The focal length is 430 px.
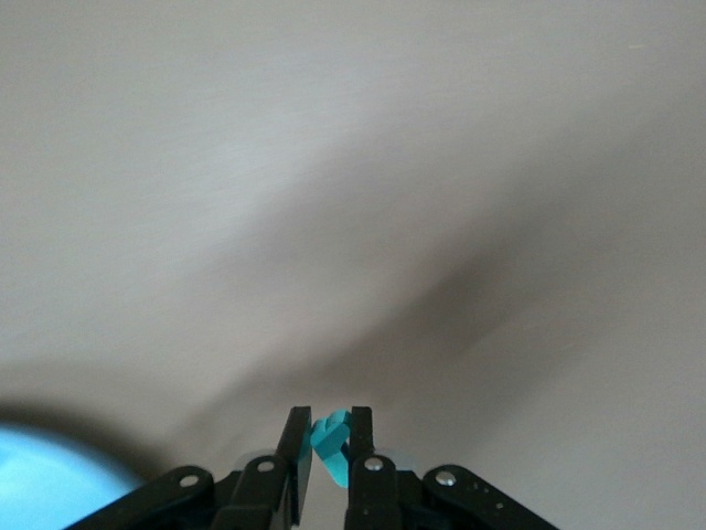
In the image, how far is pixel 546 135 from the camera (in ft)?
0.61

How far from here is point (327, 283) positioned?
0.19 meters

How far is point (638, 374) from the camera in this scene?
0.21 m

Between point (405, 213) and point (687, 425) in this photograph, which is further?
point (687, 425)

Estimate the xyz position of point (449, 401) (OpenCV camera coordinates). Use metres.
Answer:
(0.045, 0.064, 0.207)

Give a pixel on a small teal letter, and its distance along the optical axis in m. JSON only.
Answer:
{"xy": [331, 438], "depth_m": 0.145}

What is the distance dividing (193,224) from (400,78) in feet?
0.35

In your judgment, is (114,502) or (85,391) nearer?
(114,502)

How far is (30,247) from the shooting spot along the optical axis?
0.18m

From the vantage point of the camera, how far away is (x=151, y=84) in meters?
0.17

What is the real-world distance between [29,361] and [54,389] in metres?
0.02

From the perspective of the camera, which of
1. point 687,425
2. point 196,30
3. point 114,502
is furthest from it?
point 687,425

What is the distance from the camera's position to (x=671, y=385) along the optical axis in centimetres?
21.1

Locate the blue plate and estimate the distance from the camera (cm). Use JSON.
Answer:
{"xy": [45, 486], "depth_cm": 19.9}

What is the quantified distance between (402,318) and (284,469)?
96 millimetres

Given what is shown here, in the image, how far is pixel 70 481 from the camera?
0.20 m

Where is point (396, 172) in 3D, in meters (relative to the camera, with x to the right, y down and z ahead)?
(0.017, -0.042, 0.186)

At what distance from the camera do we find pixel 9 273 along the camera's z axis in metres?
0.19

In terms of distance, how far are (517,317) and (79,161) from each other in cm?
20.5
